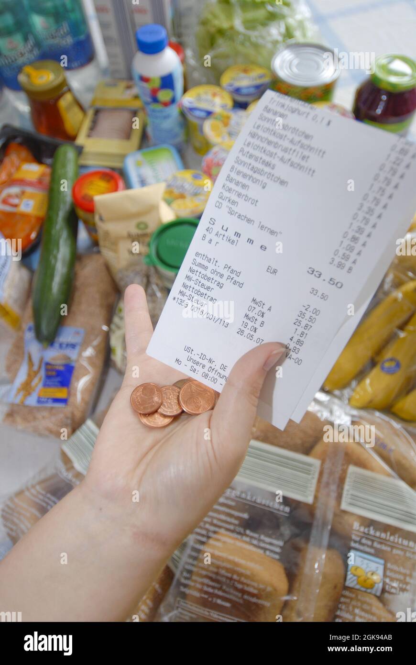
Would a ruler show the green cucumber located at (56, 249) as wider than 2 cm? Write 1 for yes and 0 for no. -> 1
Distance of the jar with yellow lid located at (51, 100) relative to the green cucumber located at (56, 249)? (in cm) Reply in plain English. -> The distance of the green cucumber located at (56, 249) from the jar with yellow lid located at (51, 100) is about 24.1 cm.
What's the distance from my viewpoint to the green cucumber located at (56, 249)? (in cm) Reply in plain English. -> The camera sees the green cucumber located at (56, 249) at a depth of 70.8 cm.
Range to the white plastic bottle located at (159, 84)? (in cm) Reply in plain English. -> Along the camera's viewing axis, the white plastic bottle located at (159, 84) is 73.3 cm out.
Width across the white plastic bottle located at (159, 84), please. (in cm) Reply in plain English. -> The real width of the white plastic bottle located at (159, 84) is roughly 6.0 cm.
